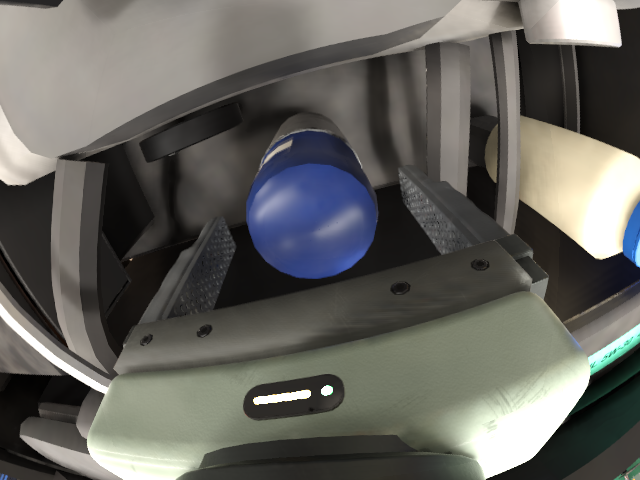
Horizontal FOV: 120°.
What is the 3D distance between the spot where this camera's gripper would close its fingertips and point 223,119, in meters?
0.160

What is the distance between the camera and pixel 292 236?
15.5 centimetres

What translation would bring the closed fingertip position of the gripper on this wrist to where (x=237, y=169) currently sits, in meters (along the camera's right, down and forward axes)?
(-0.123, -0.090, 0.266)

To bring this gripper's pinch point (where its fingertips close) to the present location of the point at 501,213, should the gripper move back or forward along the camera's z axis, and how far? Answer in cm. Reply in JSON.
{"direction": "forward", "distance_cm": 6.7}

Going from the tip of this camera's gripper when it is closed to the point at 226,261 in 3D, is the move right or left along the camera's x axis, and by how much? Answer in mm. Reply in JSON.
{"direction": "left", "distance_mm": 50}

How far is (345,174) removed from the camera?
14.6cm

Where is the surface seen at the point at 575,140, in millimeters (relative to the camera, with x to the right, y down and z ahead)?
(235, -92, 201)

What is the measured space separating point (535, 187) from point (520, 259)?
23.0 centimetres

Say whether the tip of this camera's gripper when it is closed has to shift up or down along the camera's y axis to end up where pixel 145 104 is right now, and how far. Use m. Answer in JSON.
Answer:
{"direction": "up", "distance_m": 0.023}

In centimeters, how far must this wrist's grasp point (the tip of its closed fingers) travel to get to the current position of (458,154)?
13.7

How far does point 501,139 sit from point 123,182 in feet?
1.613

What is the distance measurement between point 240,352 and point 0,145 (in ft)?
0.728

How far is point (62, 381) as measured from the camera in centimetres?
30.0

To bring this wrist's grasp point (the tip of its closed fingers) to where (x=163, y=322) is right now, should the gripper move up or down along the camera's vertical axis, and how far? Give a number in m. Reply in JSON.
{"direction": "down", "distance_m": 0.044}

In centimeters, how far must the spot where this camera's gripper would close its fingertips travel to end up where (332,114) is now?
28.5

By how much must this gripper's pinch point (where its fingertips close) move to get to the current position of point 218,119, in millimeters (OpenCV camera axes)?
(-94, -97, 83)

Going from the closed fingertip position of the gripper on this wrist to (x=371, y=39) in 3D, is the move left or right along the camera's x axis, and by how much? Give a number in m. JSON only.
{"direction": "right", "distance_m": 0.020}

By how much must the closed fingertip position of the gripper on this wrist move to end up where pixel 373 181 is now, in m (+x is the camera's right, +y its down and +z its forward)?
(0.089, -0.073, 0.286)

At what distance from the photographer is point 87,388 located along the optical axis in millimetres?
284

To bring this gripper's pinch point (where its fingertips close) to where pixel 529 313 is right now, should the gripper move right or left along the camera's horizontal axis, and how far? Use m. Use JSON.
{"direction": "right", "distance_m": 0.045}
